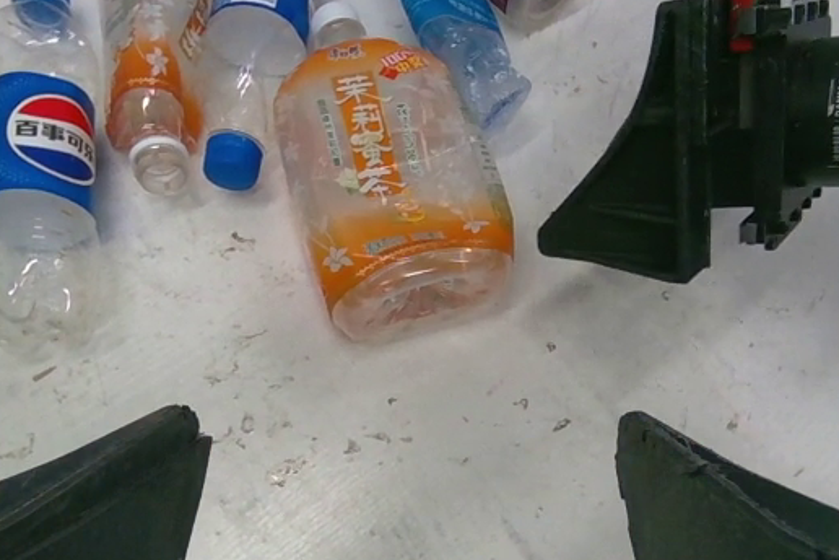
Would a small move of the gripper to the camera's right take it farther from the Pepsi bottle at (34, 140)?
Answer: yes
If x runs from the photo's left edge rightward, is the orange bottle at (395, 179)'s x minus the Pepsi bottle at (34, 140)'s x negative?
Answer: no
